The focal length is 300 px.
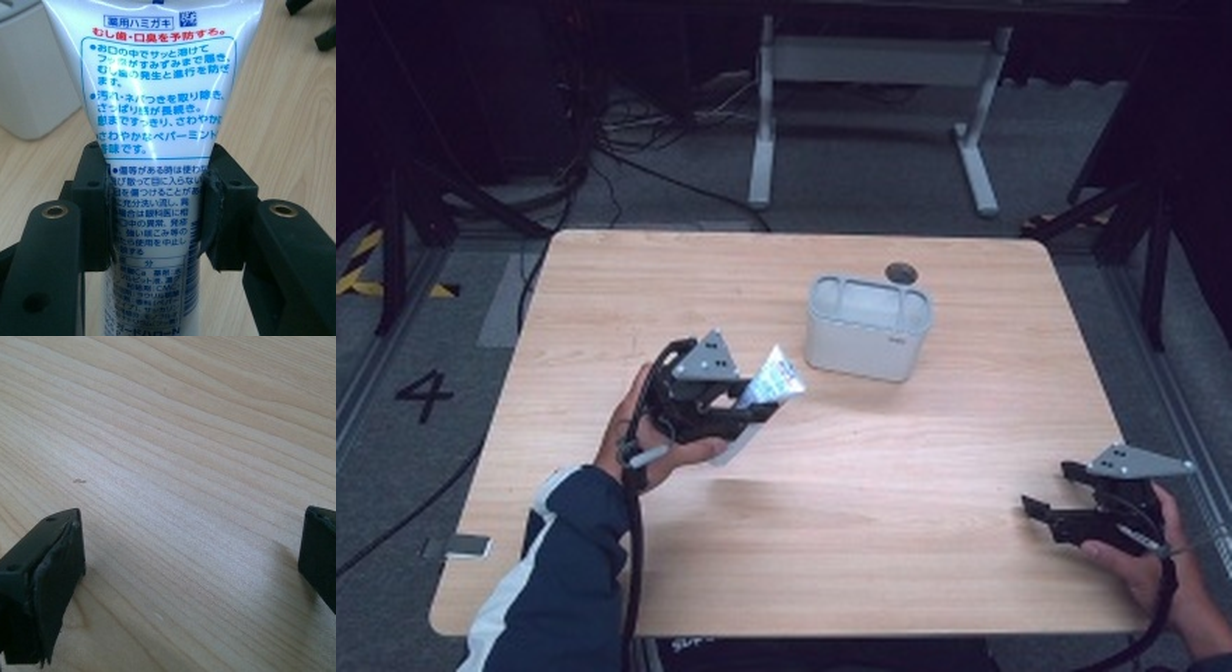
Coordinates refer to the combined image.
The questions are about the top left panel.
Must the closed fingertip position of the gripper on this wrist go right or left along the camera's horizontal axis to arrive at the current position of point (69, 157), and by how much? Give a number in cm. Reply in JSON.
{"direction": "left", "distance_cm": 7.9}

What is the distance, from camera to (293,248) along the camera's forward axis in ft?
0.217

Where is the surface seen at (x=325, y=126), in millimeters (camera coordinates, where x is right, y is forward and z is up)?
(141, 296, 38)

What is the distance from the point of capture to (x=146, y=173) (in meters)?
0.089

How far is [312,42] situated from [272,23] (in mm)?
55

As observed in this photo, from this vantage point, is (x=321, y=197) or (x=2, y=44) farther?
(x=321, y=197)

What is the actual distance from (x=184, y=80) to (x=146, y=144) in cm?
2.1

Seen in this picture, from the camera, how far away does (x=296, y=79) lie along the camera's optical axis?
0.332m

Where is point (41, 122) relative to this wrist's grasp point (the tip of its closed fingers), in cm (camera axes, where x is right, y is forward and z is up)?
(-10.1, 13.1, 4.0)

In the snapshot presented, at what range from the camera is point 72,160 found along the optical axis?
0.247m

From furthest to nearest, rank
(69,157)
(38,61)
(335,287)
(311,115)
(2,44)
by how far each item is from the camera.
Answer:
(311,115) > (69,157) > (38,61) > (2,44) > (335,287)

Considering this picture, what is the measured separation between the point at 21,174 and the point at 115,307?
0.173 meters

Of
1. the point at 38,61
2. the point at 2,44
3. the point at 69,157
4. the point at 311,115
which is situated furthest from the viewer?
the point at 311,115

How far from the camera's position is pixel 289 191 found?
0.828ft

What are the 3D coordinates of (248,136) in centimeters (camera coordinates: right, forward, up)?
(7.0, 28.1, 2.8)

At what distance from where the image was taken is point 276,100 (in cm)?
31.2

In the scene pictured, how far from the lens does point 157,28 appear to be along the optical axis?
0.086 meters

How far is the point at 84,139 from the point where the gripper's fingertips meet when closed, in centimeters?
16.7

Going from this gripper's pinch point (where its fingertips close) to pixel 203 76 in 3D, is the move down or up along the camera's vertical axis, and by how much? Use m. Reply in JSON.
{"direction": "up", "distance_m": 0.028}

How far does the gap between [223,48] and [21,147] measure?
0.216 m

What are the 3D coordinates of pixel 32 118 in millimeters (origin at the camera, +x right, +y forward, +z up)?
(-109, 234, 40)

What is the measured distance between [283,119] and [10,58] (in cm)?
23.7

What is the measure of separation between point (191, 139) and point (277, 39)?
33.8cm

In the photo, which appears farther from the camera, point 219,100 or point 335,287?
point 219,100

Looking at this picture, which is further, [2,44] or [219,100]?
[2,44]

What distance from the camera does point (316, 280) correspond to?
0.058 metres

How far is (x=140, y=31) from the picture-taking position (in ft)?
0.279
